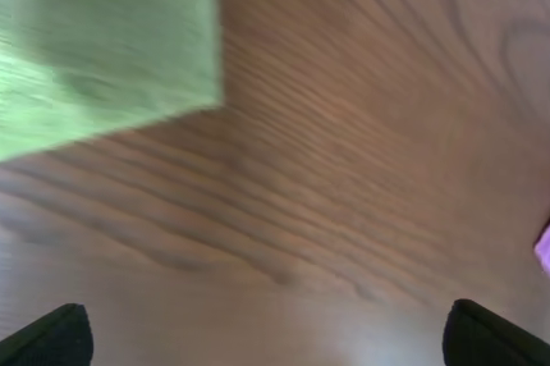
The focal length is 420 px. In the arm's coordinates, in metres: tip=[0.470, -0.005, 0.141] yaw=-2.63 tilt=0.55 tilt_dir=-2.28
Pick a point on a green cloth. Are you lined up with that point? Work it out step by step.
Green cloth: pixel (33, 46)
Spot straight below the gripper: (116, 170)
Gap right in the image ≈ -0.031 m
Gap up in the image ≈ 0.062 m
Image right, in the arm's axes = (cos(yaw), sin(yaw)) = (cos(-2.63), sin(-2.63)) = (-0.872, -0.490)
Image up, in the arm's axes = (-sin(yaw), cos(yaw)) = (0.490, -0.872)
Move = gap right * image right + gap up * image up = -0.031 * (-0.872, -0.490) + 0.062 * (0.490, -0.872) = (0.057, -0.039) m
Goal = tip + move = (0.470, -0.005) + (0.057, -0.039) = (0.527, -0.044) m
Distance to move = sqrt(0.057^2 + (-0.039)^2) = 0.069 m
Lined up (within 0.02 m)? 0.069 >= 0.02, so no
